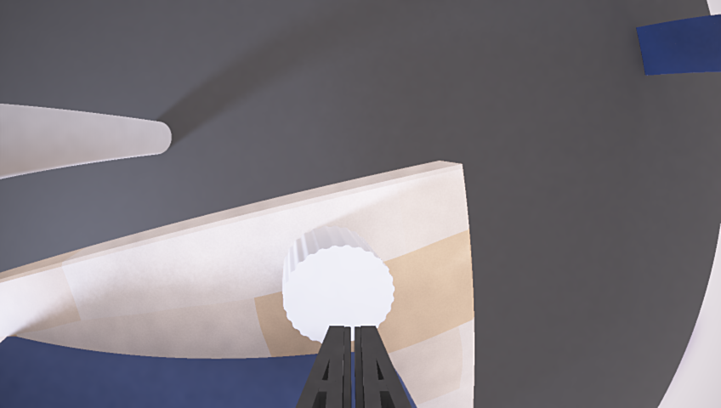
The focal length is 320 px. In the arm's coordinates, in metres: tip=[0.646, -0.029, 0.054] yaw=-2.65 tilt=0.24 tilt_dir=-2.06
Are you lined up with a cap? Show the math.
Cap: pixel (334, 282)
Spot straight below the gripper: (333, 281)
Offset right in the picture ≈ 0.001 m
Offset up in the picture ≈ 0.000 m
Picture right, in the arm's axes = (cos(yaw), sin(yaw)) = (cos(-2.65), sin(-2.65)) = (-0.882, -0.472)
Picture up, in the arm's axes = (-sin(yaw), cos(yaw)) = (0.472, -0.882)
Move = offset right * picture right + offset up * picture up = 0.001 * (-0.882, -0.472) + 0.000 * (0.472, -0.882) = (-0.001, 0.000) m
Target = tip + move = (0.646, -0.029) + (-0.001, 0.000) = (0.645, -0.029) m
Length of the move = sqrt((-0.001)^2 + 0.000^2) = 0.001 m
Lined up (within 0.02 m)? 0.001 < 0.02, so yes
